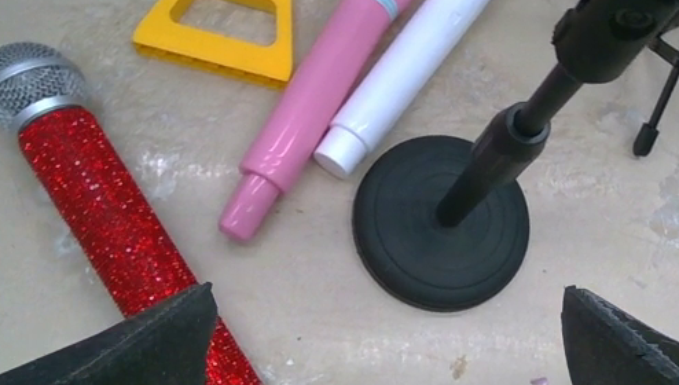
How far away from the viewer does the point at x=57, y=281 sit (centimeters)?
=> It's roughly 33.9cm from the lens.
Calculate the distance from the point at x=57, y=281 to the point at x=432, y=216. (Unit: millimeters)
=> Best guess: 209mm.
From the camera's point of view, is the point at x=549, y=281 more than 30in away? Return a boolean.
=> false
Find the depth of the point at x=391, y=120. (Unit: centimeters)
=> The camera is 35.8cm from the point at x=391, y=120.
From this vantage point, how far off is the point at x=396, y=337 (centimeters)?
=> It's roughly 34.0cm from the lens.
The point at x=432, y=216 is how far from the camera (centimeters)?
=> The point at x=432, y=216 sits about 34.8cm away.
